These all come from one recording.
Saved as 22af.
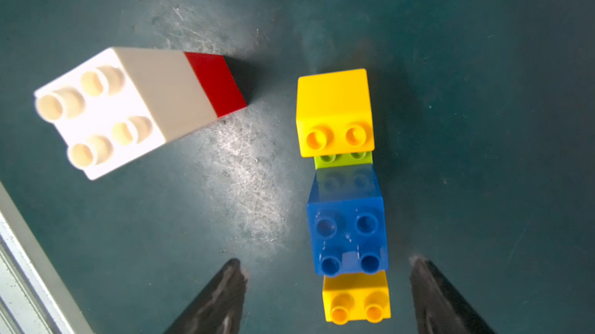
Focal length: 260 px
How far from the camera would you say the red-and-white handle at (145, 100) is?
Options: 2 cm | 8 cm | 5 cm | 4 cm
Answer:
8 cm
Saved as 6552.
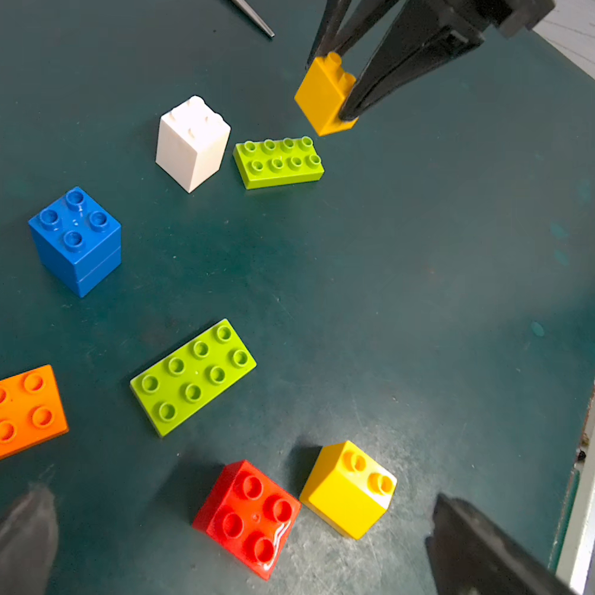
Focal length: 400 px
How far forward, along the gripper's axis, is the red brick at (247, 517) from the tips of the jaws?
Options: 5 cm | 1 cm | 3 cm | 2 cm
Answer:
5 cm
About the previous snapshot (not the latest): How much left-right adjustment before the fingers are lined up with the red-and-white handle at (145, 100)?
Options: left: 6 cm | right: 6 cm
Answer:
left: 6 cm
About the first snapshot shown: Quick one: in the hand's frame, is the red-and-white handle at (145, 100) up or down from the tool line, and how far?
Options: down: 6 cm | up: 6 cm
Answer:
up: 6 cm
